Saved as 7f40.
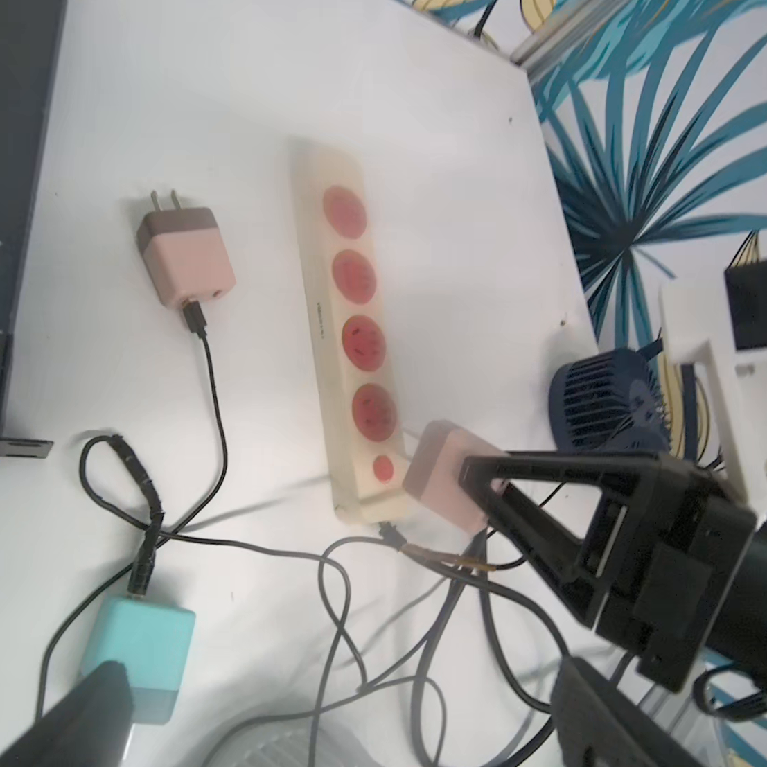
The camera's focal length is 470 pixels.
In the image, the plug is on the left.
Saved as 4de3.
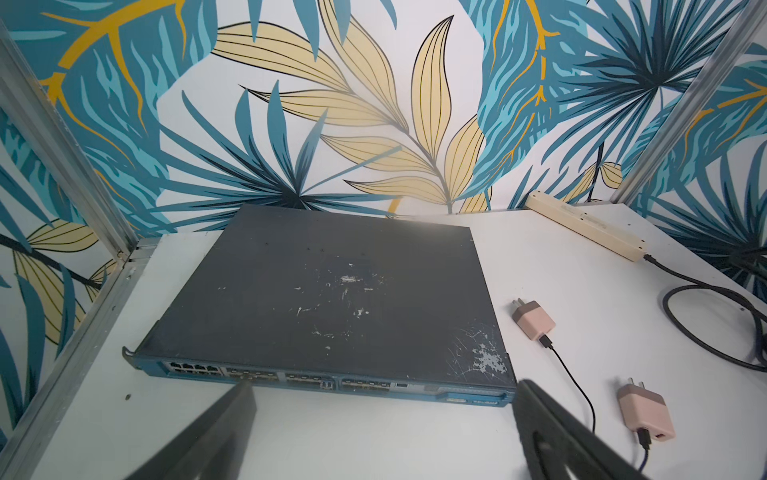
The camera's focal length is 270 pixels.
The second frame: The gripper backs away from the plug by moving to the left.
